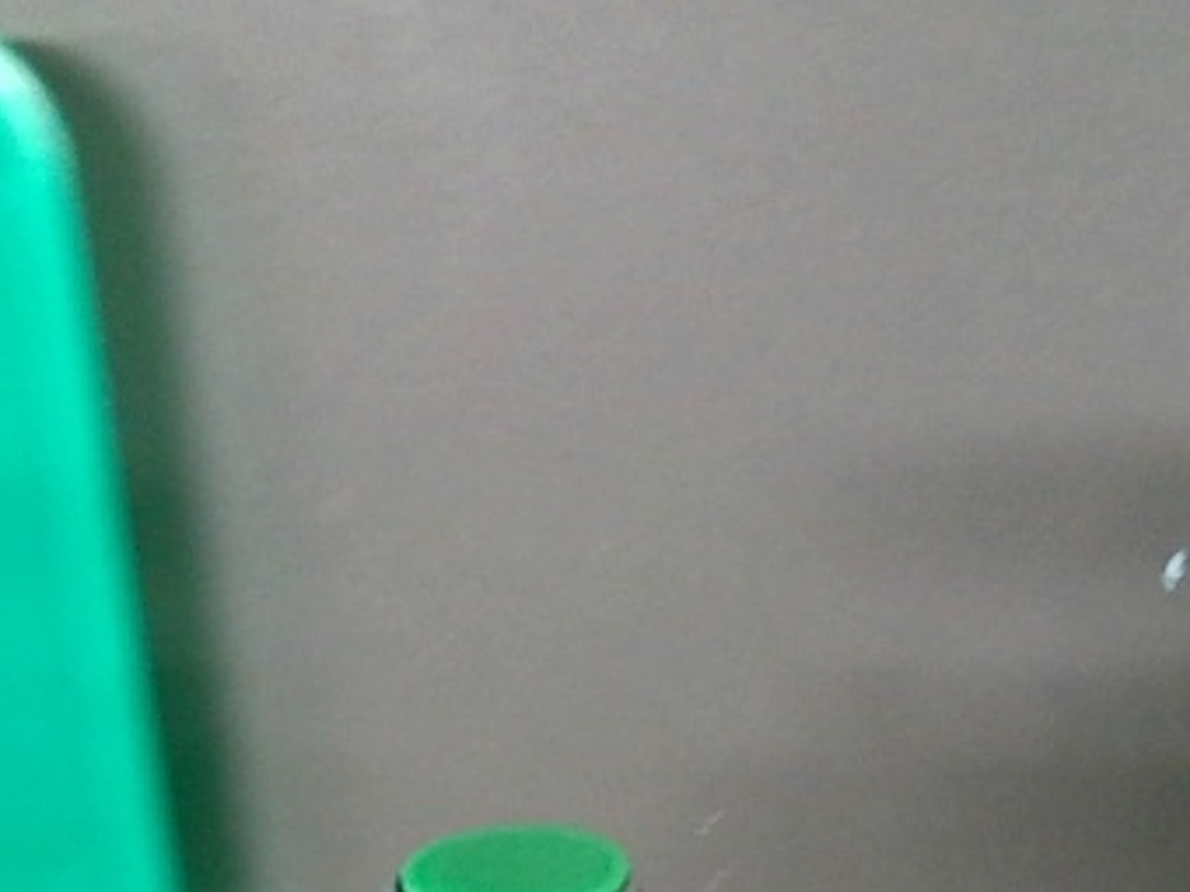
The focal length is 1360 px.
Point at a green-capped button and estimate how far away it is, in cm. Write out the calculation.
Pixel: (491, 876)
Edge pixels: (400, 878), (628, 878)
Size in pixels = 628 - 400 = 228 px
Actual size ≈ 2.4 cm
Depth = focal length × actual size / size in pixels = 1360 × 2.4 / 228 = 14.3 cm
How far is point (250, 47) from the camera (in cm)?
32.4
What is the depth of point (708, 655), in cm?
35.6
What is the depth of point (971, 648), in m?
0.34
